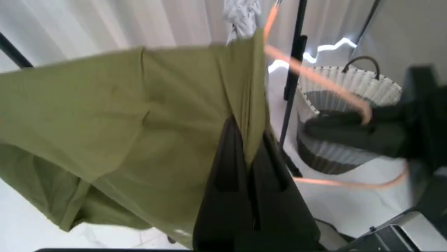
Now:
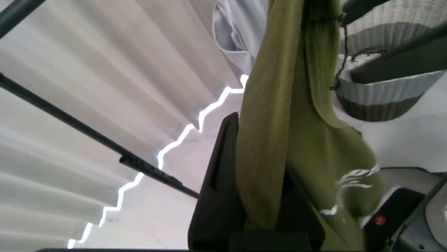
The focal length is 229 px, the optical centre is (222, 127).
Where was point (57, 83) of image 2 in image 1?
[30, 11]
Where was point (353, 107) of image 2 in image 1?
[305, 151]
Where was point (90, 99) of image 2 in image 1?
[62, 41]
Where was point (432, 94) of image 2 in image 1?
[368, 166]
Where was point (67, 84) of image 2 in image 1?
[41, 16]
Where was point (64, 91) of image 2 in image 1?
[35, 22]
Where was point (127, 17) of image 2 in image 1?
out of view
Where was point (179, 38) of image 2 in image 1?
[178, 22]
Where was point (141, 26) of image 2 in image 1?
out of view
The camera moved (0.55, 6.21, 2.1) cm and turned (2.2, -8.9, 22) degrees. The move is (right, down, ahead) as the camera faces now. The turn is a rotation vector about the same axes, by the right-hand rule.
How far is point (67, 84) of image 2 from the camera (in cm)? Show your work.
Match in image 1: (41, 16)
Lens distortion: small
Corrected for the turn = (41, 16) rotated by (-2.2, 8.9, -22) degrees = (71, 98)
Shift in y = 98 - 84 = 14 px
Pixels from centre = 98 - 127 = -29 px
Depth = (focal length · move down - pixels from centre · move ahead) / shift = (229 · 6.21 - (-29) · 2.1) / 14 = (1422.09 - (-60.9)) / 14 = 1482.99 / 14 = 105.9 cm
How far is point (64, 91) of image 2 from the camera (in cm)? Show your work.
Match in image 1: (35, 22)
Lens distortion: small
Corrected for the turn = (35, 22) rotated by (-2.2, 8.9, -22) degrees = (69, 105)
Shift in y = 105 - 91 = 14 px
Pixels from centre = 105 - 127 = -22 px
Depth = (focal length · move down - pixels from centre · move ahead) / shift = (229 · 6.21 - (-22) · 2.1) / 14 = (1422.09 - (-46.2)) / 14 = 1468.29 / 14 = 104.9 cm
